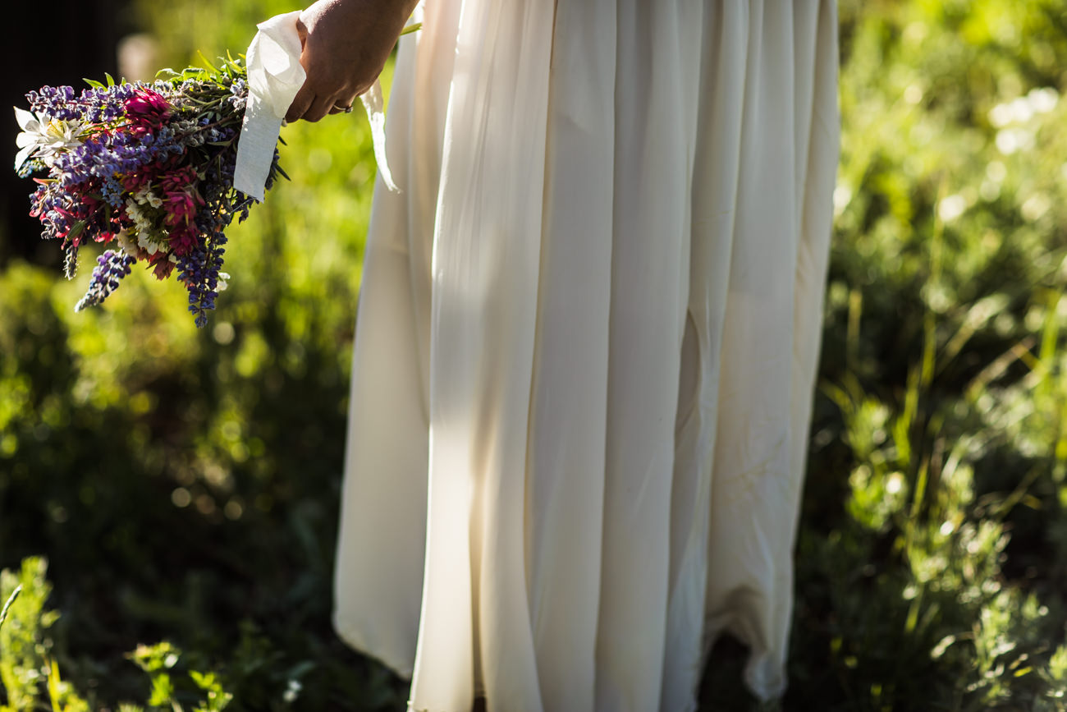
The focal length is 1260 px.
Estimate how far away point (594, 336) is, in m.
1.359
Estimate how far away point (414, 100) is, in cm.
142.4
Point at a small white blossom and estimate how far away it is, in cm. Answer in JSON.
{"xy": [43, 137], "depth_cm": 123.8}
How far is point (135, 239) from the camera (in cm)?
127.7
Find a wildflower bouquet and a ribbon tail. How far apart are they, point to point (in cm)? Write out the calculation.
Wildflower bouquet: pixel (141, 176), depth: about 123.9 cm
Ribbon tail: pixel (377, 130), depth: about 136.1 cm
Offset across the image: about 22.8 cm
Depth offset = 136.1 - 123.9 = 12.2 cm
Distance = sqrt(offset across the image^2 + depth offset^2) = sqrt(22.8^2 + 12.2^2) = 25.9 cm
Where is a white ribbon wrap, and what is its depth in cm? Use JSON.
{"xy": [277, 102], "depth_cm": 126.4}
